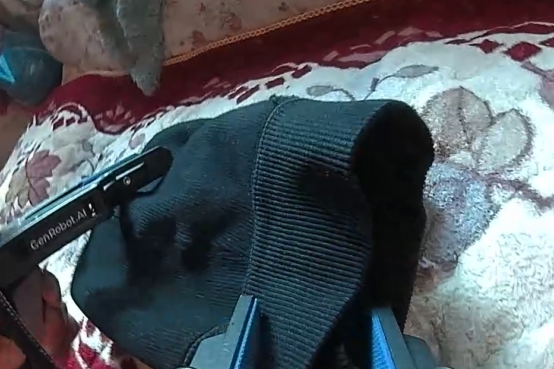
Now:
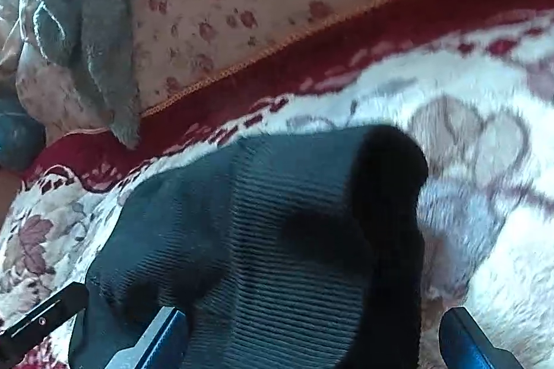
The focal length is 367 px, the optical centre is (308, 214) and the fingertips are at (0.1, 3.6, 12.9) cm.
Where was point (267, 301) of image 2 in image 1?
[280, 246]
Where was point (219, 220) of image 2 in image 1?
[243, 169]
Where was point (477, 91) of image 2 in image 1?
[492, 88]
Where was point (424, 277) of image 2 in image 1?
[421, 247]
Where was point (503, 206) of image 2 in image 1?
[499, 196]
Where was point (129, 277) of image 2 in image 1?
[151, 211]
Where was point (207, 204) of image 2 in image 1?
[234, 154]
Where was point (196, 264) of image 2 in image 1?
[218, 206]
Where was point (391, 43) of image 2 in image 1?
[418, 30]
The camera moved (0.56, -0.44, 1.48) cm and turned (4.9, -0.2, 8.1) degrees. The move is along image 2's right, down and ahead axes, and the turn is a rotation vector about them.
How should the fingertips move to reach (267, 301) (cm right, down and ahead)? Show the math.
Match in image 1: (280, 246)
Lens distortion: small
With the camera's turn undone = (280, 246) rotated by (-4.9, 0.2, -8.1) degrees = (288, 281)
Shift in x = 288 - 267 = 21 px
Pixels from centre = 288 - 308 = -20 px
Depth = (focal length * move right - pixels from centre * move ahead) / shift = (367 * 0.56 - (-20) * 1.48) / 21 = (205.52 - (-29.6)) / 21 = 235.12 / 21 = 11.2 cm
Right of the camera = (x - centre x) * depth / focal length = (267 - 308) * 11.2 / 367 = -1.3 cm
Down from the camera = (y - centre y) * depth / focal length = (301 - 214) * 11.2 / 367 = 2.7 cm
Offset = (right, down, depth) - fingertips = (-1.3, 2.7, 11.2) - (0.1, 3.6, 12.9) = (-1.4, -0.9, -1.7) cm
Between the fingers? maybe
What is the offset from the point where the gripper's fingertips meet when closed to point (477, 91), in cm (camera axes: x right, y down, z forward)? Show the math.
Match in image 1: (492, 88)
Lens distortion: too large to triangulate
Estimated depth ~ 19.6 cm
Right of the camera ~ 10.2 cm
Down from the camera ~ -7.5 cm
Offset = (right, down, depth) - fingertips = (10.2, -7.5, 19.6) - (0.1, 3.6, 12.9) = (10.1, -11.1, 6.7) cm
Between the fingers? no
